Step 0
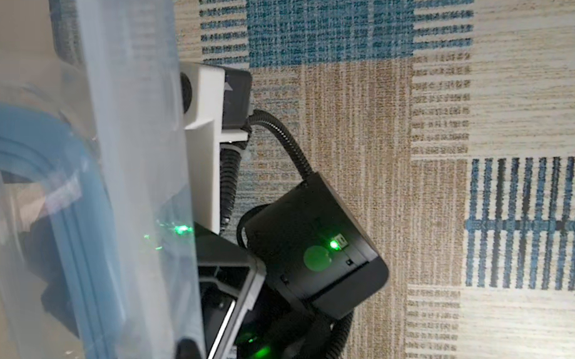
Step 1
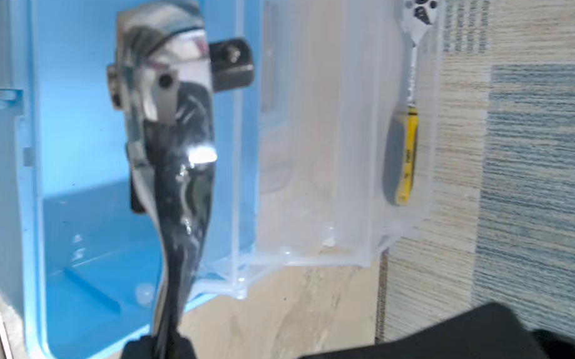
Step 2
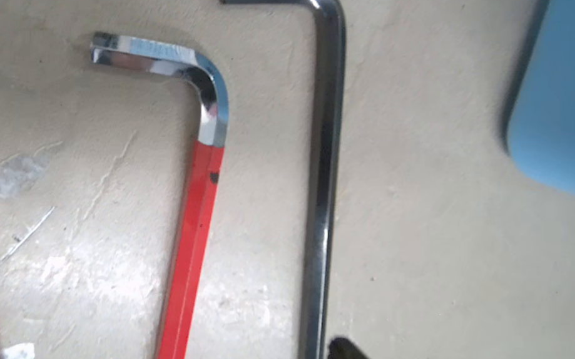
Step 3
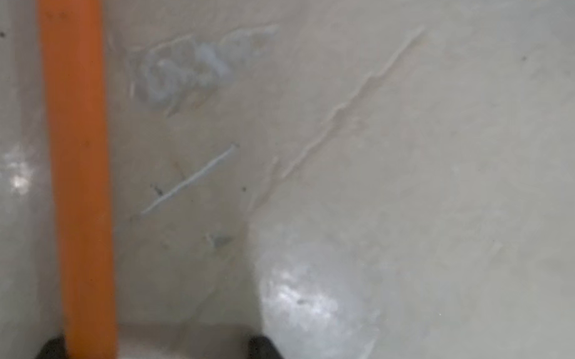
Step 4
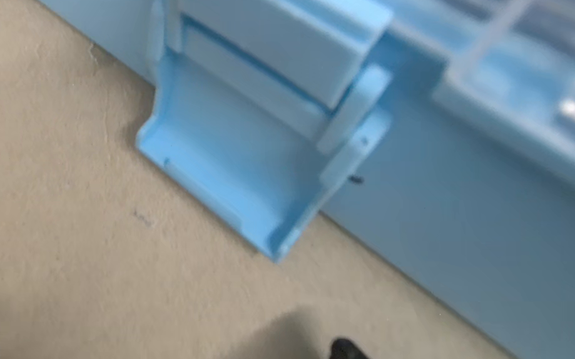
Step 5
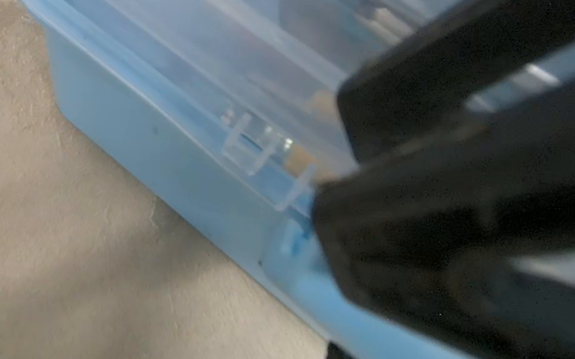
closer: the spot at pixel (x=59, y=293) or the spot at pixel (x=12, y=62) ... The spot at pixel (x=59, y=293).
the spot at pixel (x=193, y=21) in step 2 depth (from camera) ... 140 millimeters.
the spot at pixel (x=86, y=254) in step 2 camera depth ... 147 millimeters.
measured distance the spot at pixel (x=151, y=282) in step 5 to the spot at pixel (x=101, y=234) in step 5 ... 26 millimeters.
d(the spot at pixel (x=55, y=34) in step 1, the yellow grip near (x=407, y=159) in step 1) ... 254 millimeters.
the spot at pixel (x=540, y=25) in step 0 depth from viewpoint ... 562 millimeters.
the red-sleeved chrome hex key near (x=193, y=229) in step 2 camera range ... 151 millimeters.
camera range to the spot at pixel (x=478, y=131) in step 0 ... 594 millimeters.
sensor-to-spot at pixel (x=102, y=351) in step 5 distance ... 141 millimeters.
